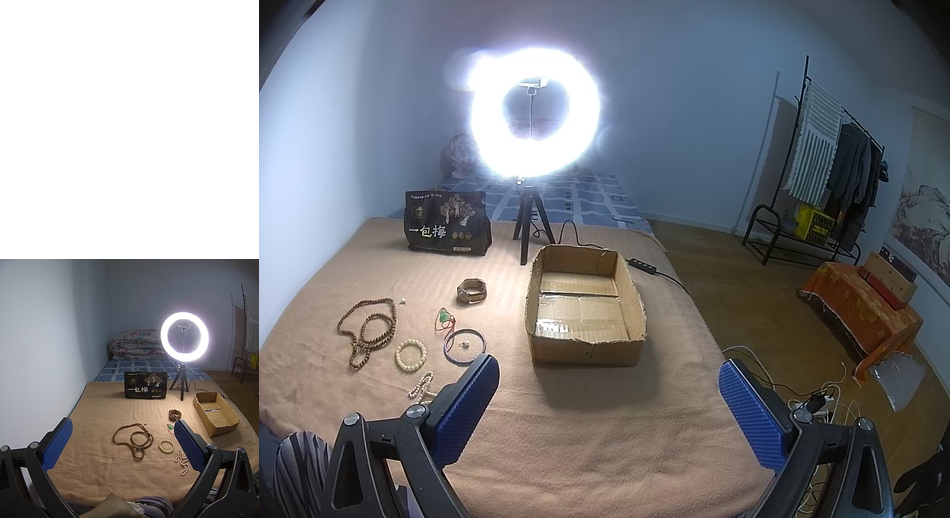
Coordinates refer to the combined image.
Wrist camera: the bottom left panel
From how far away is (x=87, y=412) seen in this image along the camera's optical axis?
23.04 inches

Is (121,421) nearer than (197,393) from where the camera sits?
Yes

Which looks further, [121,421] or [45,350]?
[121,421]

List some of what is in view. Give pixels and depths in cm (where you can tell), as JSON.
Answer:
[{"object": "folded floral quilt", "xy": [135, 344], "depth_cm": 132.0}, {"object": "small black tripod", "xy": [182, 386], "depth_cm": 65.9}, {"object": "glowing ring light", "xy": [184, 337]}]

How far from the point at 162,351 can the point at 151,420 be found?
3.442ft

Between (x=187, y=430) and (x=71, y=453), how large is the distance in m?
0.445

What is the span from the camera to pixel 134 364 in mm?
1261

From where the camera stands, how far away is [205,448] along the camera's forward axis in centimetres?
6.7

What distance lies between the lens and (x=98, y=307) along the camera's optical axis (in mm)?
964

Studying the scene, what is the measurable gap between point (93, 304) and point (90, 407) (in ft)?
2.761

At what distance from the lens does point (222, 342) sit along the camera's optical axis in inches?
64.06

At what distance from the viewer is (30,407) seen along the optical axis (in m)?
0.321

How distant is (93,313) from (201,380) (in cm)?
104.1

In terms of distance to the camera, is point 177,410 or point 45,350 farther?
point 177,410

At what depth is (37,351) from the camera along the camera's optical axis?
34.4 centimetres

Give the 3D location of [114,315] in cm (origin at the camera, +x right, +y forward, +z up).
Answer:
(-20.6, 157.2, 108.0)

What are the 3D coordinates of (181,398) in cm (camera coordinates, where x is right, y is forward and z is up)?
(30.0, 66.5, -5.8)

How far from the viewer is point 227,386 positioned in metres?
1.373
